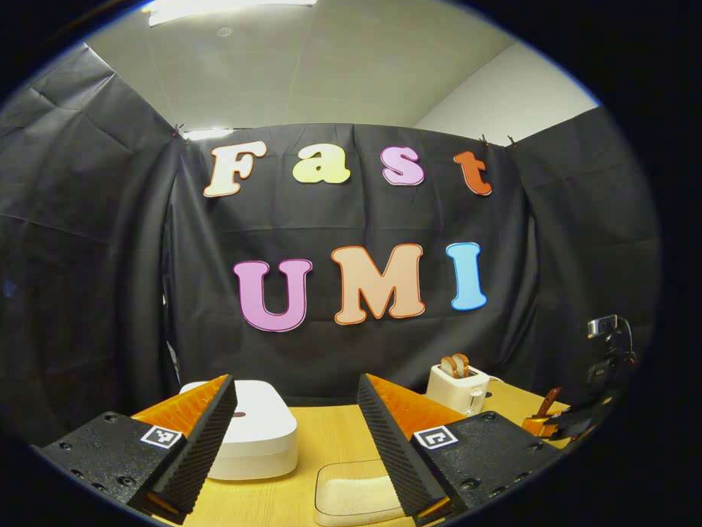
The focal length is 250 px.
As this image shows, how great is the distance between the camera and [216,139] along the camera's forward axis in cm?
94.3

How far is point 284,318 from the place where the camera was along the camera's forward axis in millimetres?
830

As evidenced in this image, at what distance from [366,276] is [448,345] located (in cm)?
46.0

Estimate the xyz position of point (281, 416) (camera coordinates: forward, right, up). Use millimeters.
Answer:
(339, -107, -310)

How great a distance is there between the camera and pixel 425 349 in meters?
0.86

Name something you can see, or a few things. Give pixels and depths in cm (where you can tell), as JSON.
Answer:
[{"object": "wooden spoon", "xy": [549, 404]}, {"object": "white rice cooker", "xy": [251, 430], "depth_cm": 26.9}, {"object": "toaster", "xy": [457, 385], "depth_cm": 51.8}]

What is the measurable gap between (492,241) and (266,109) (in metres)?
1.64

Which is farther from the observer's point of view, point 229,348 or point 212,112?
point 212,112

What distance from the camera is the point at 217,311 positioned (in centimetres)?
79.1

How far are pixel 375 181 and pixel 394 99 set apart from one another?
186.6 cm

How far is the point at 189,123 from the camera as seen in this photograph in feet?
2.99

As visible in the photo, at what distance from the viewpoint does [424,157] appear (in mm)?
1013

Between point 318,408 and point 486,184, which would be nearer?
point 318,408

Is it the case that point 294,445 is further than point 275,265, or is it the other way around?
point 275,265

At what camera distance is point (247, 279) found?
2.755ft

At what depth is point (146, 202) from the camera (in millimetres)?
659

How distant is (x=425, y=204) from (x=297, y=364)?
0.87 metres

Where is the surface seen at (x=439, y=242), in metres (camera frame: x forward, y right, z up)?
(0.934, 0.362, 0.095)
